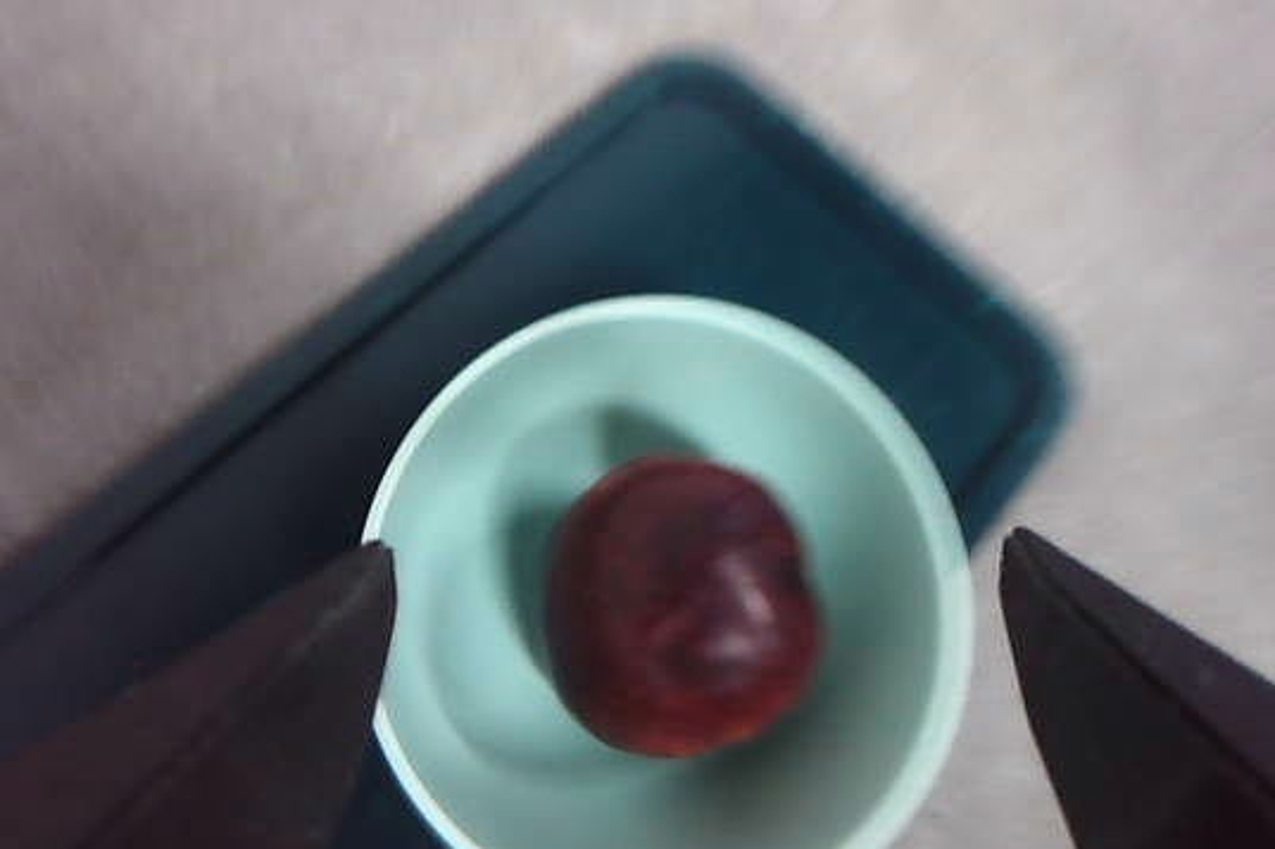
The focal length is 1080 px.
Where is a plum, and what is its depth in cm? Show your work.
Position in the image: (679, 605)
Edges: (645, 457), (710, 750)
Span in the image = √((710 - 645)² + (750 - 457)²) = 300 px
Actual span ≈ 6.0 cm
Distance from the camera = focal length · actual span / span in the image = 1080 · 6.0 / 300 = 21.6 cm
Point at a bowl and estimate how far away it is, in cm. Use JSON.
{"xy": [457, 450], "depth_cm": 23.6}
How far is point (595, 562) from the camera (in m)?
0.22
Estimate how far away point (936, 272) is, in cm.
31.7
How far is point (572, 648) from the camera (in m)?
0.23
